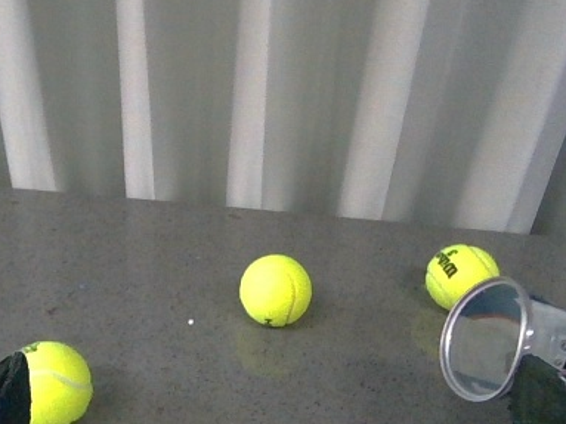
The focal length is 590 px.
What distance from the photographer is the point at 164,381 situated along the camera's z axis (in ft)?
1.535

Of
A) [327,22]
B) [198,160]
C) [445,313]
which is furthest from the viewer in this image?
[198,160]

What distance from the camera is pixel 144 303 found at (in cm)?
56.0

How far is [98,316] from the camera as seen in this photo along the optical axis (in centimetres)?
53.1

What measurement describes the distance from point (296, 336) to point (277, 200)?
0.253 metres

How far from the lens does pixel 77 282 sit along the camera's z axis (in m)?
0.577

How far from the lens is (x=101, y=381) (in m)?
0.457

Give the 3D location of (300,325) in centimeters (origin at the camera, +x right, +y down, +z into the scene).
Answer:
(1.6, 10.8, 56.0)

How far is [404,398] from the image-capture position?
1.599 ft

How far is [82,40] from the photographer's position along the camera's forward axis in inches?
26.23

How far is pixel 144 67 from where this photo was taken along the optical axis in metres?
0.672

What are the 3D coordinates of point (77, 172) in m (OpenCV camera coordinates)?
(-0.268, -0.052, 0.750)

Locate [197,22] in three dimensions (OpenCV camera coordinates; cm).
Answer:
(-9.6, -20.9, 66.3)

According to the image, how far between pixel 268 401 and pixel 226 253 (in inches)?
9.11

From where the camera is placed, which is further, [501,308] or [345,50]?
[345,50]

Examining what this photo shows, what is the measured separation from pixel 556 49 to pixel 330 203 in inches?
11.64

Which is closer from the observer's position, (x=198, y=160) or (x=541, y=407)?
(x=541, y=407)

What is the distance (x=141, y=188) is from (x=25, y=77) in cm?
19.0

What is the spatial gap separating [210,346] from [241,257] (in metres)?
0.162

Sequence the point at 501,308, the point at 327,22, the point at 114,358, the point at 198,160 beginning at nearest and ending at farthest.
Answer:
the point at 501,308 → the point at 114,358 → the point at 327,22 → the point at 198,160

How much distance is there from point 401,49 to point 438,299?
275mm

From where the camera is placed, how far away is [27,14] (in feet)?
2.116

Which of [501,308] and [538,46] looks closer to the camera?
[501,308]
